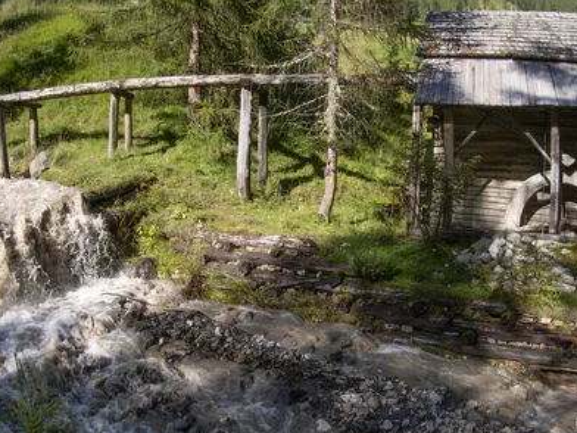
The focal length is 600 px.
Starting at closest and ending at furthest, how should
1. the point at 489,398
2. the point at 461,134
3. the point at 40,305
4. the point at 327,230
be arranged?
the point at 489,398 < the point at 40,305 < the point at 327,230 < the point at 461,134

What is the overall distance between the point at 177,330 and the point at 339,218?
211 inches

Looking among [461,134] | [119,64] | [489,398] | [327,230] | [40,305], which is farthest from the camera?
[119,64]

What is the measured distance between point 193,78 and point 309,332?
7367 millimetres

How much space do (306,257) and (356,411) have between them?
4165 mm

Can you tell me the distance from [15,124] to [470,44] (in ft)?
48.2

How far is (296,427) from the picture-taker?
7292mm

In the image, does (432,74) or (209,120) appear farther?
(209,120)

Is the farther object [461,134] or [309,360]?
[461,134]

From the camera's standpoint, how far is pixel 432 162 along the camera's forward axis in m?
12.0

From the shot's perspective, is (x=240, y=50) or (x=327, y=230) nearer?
(x=327, y=230)

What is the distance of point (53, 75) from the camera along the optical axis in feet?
72.3

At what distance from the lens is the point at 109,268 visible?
37.7 feet

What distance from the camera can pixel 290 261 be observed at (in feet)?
36.1

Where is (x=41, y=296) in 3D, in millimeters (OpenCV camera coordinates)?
(-4254, 1392, 10261)

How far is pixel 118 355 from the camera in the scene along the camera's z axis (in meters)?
8.57

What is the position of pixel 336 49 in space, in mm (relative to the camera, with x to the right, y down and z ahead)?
(1002, -3466, 12702)

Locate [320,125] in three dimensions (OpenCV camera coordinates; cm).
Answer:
(76, -213, 1435)

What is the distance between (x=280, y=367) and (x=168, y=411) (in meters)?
1.78

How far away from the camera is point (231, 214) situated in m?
13.0

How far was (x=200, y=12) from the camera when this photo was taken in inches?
632

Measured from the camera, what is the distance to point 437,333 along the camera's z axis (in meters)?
9.61

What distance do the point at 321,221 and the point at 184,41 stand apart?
7.43 meters
